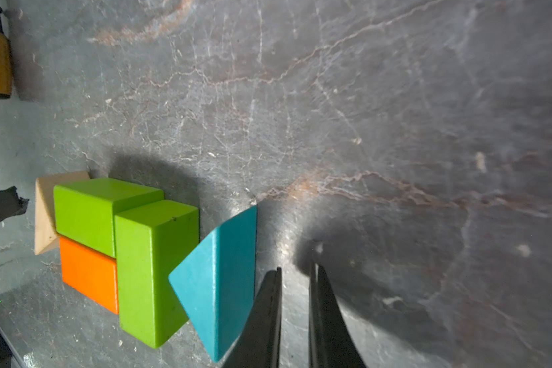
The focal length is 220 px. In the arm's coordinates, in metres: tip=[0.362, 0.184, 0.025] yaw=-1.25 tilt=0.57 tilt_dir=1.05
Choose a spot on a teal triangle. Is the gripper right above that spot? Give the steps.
Teal triangle: pixel (212, 278)
Going straight down, the gripper lands at: (311, 274)
Offset right in the picture ~ -0.033 m
Offset up in the picture ~ 0.006 m
Picture right, in the arm's axes = (cos(yaw), sin(yaw)) = (cos(-1.25), sin(-1.25)) = (0.315, -0.949)
Picture up, in the arm's axes = (-sin(yaw), cos(yaw)) = (0.949, 0.315)
Move = offset right * picture right + offset up * picture up = -0.033 * (0.315, -0.949) + 0.006 * (0.949, 0.315) = (-0.005, 0.033) m
Target = tip + move = (0.362, 0.184) + (-0.005, 0.033) = (0.357, 0.217) m
Length of the move = sqrt((-0.005)**2 + 0.033**2) = 0.033 m
Lined up (within 0.02 m)? 0.033 >= 0.02, so no
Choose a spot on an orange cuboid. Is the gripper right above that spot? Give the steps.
Orange cuboid: pixel (88, 269)
Going straight down, the gripper lands at: (311, 274)
Offset right in the picture ~ -0.127 m
Offset up in the picture ~ -0.011 m, ignoring height (the point only appears above the landing spot because of the viewpoint)
Picture right, in the arm's axes = (cos(yaw), sin(yaw)) = (cos(-1.25), sin(-1.25)) = (0.315, -0.949)
Picture up, in the arm's axes = (-sin(yaw), cos(yaw)) = (0.949, 0.315)
Move = offset right * picture right + offset up * picture up = -0.127 * (0.315, -0.949) + (-0.011) * (0.949, 0.315) = (-0.050, 0.117) m
Target = tip + move = (0.362, 0.184) + (-0.050, 0.117) = (0.312, 0.301) m
Length of the move = sqrt((-0.050)**2 + 0.117**2) = 0.127 m
Lined up (within 0.02 m)? 0.127 >= 0.02, so no
